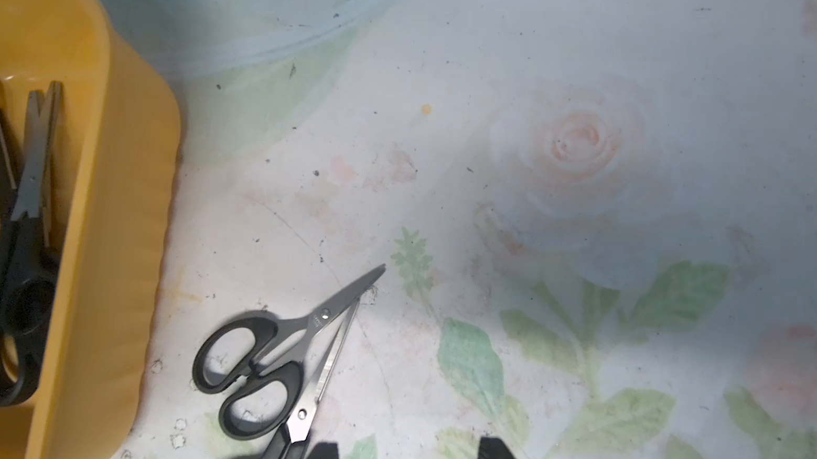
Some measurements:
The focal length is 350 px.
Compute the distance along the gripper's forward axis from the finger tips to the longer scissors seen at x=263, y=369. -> 8.9 cm.
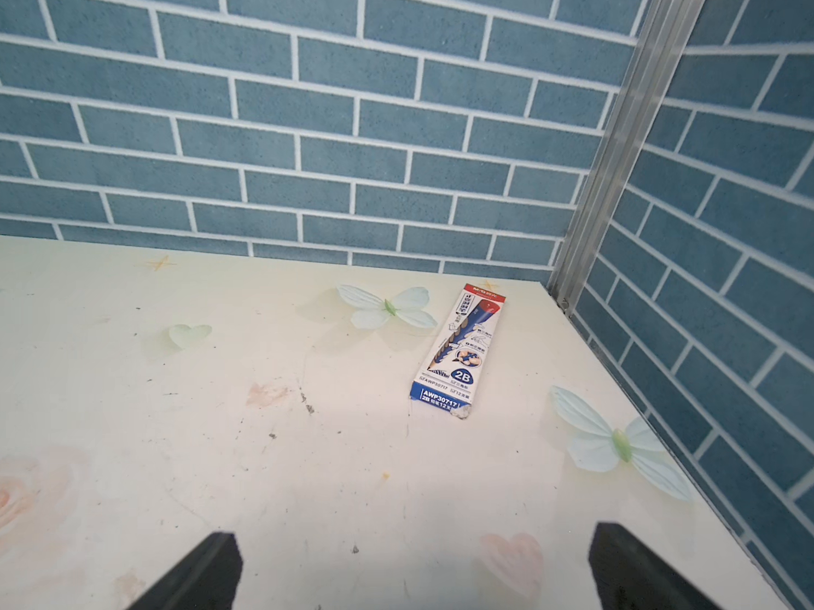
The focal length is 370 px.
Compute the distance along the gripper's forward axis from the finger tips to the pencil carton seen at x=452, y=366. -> 20.5 cm.
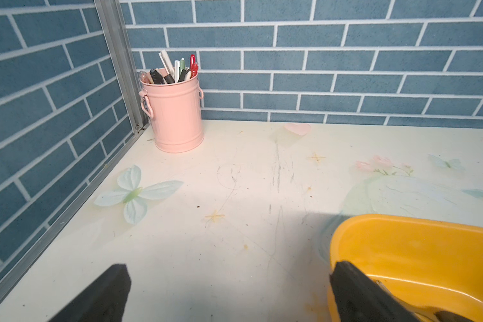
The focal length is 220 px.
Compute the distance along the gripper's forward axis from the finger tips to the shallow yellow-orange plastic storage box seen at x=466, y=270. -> 5.3 cm.
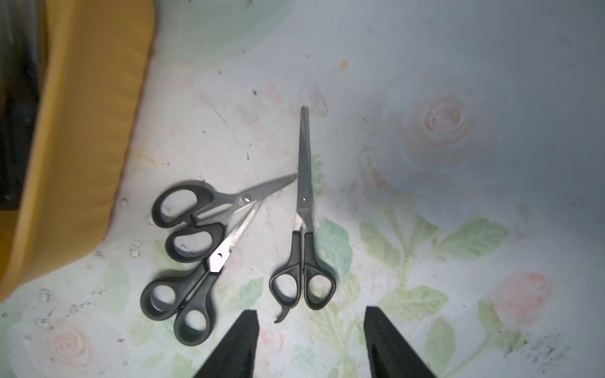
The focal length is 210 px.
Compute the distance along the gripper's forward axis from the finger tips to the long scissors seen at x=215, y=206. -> 9.5 cm.
